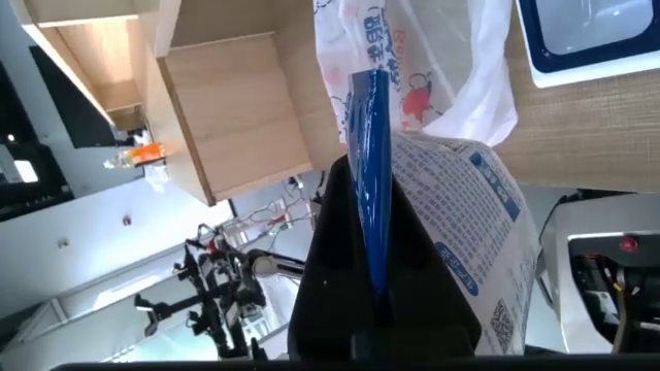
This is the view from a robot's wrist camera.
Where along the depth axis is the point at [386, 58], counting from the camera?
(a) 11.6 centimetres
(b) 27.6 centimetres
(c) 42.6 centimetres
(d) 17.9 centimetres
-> (c) 42.6 centimetres
